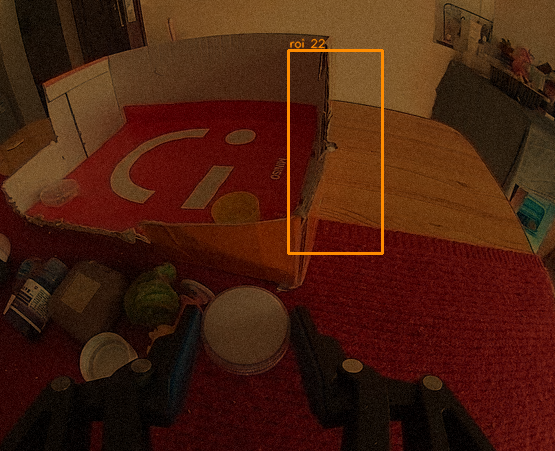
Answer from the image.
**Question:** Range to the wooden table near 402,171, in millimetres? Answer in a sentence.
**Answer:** In this image, the depth of the wooden table near 402,171 is roughly 267mm.

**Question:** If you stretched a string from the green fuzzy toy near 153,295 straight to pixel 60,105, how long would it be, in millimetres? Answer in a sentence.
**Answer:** The vector from the green fuzzy toy near 153,295 to pixel 60,105 has a length of 263mm.

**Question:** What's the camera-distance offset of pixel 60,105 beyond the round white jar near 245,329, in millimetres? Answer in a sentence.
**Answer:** The depth gap between the round white jar near 245,329 and the farther pixel 60,105 is 112mm.

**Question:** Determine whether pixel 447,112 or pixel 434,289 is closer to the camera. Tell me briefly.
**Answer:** Depth-wise, of pixel 447,112 and pixel 434,289, the nearer is pixel 434,289.

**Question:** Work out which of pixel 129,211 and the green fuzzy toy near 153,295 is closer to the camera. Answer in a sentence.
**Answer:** Between pixel 129,211 and the green fuzzy toy near 153,295, the one that comes first in depth is the green fuzzy toy near 153,295.

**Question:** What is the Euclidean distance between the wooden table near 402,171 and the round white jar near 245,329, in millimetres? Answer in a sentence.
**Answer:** The wooden table near 402,171 and the round white jar near 245,329 sit about 237mm from each other.

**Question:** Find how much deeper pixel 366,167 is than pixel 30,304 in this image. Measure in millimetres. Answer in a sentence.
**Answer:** How much farther pixel 366,167 is than pixel 30,304 from the camera: 148mm.

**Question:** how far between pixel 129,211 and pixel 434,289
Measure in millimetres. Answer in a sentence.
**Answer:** The actual distance between pixel 129,211 and pixel 434,289 is close to 239mm.

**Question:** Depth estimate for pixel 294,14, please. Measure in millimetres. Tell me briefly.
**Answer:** Pixel 294,14 sits 913mm from the camera.

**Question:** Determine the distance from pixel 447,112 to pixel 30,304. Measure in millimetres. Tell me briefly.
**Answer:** Between pixel 447,112 and pixel 30,304, the distance is 1323mm.

